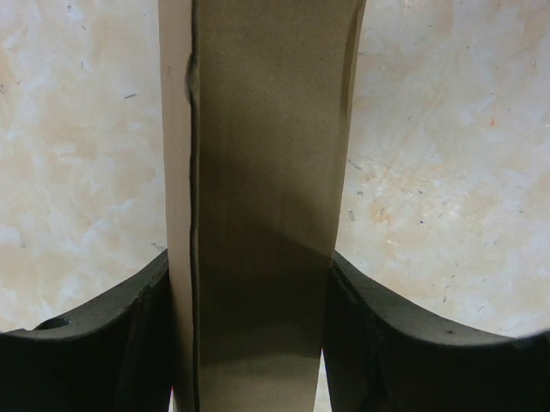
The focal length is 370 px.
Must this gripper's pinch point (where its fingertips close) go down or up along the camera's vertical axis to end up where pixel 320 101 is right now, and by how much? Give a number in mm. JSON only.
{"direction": "up", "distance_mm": 47}

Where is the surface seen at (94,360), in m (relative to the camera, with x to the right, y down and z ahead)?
(-0.030, 0.025, 0.059)

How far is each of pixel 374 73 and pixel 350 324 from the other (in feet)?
0.44

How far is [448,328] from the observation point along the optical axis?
7.2 centimetres

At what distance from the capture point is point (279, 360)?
124 millimetres

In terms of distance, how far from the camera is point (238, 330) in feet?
0.37

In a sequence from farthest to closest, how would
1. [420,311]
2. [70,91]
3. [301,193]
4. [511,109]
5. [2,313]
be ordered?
[2,313]
[70,91]
[511,109]
[301,193]
[420,311]

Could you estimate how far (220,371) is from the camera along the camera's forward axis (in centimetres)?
11.7

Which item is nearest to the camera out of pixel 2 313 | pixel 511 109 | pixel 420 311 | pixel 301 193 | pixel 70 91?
pixel 420 311

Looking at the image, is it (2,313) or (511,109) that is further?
(2,313)

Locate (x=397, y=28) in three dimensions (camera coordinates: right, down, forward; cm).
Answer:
(5.8, -8.4, 17.9)

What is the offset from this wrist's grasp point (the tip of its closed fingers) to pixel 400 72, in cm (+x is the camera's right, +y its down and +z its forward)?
(7.1, -8.4, 3.6)

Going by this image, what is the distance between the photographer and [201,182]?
0.10m

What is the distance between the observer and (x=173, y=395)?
120 millimetres

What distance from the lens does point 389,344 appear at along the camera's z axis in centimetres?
6.9

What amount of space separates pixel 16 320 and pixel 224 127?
0.26m

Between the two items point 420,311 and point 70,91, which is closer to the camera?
point 420,311

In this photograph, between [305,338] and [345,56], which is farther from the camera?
[305,338]

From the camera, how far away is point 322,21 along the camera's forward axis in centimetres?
9.2

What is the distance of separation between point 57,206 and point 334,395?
0.662 ft

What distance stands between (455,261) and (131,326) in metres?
0.18

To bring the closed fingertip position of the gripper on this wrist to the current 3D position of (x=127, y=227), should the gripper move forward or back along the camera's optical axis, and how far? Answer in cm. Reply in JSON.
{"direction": "forward", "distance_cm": 7.6}

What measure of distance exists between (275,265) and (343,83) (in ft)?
0.18

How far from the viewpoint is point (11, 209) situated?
231 millimetres

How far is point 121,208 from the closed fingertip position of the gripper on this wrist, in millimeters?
113

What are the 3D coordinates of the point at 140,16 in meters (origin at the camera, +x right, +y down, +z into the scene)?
(-0.071, -0.100, 0.190)

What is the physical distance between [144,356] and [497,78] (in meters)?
0.19
